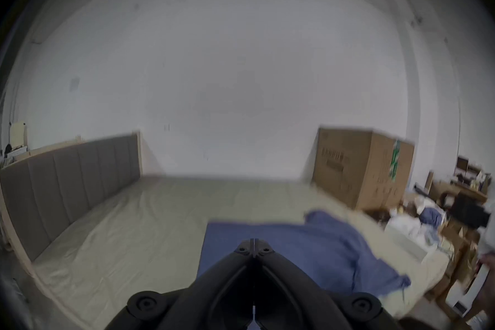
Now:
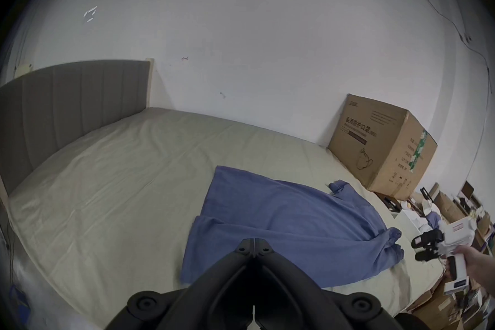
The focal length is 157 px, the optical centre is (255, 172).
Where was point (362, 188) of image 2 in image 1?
[347, 211]
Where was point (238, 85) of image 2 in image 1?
[218, 144]
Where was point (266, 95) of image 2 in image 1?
[244, 147]
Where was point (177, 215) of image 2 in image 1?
[183, 274]
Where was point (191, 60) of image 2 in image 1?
[172, 128]
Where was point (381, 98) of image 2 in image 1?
[352, 117]
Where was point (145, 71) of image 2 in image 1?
[134, 144]
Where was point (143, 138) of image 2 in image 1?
[144, 210]
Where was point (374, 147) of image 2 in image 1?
[351, 171]
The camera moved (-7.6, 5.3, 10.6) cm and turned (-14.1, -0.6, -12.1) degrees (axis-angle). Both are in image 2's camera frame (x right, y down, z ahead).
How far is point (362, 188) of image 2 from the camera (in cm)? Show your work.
Match in image 1: (347, 211)
Lens distortion: too large to triangulate
Depth ≈ 72.8 cm
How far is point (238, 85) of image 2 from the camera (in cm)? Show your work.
Match in image 1: (218, 144)
Lens distortion: too large to triangulate
Depth ≈ 98.8 cm
